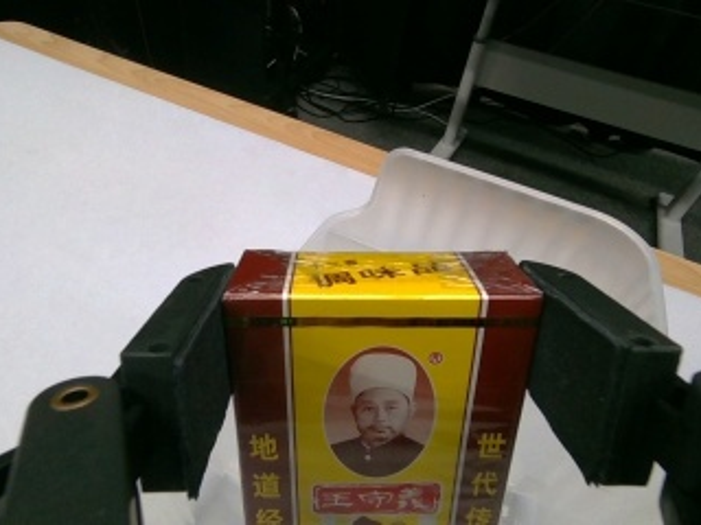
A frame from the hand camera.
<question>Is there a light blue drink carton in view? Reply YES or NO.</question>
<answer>NO</answer>
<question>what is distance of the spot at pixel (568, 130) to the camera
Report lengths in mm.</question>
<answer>1961</answer>
